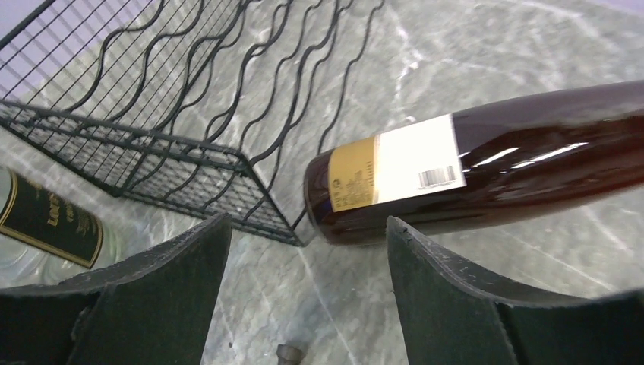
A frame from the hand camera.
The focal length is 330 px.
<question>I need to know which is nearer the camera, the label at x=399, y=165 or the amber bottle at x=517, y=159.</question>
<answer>the amber bottle</answer>
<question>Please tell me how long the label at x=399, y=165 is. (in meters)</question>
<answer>0.082 m</answer>
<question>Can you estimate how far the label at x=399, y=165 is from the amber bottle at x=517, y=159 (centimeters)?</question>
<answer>6.2 cm</answer>
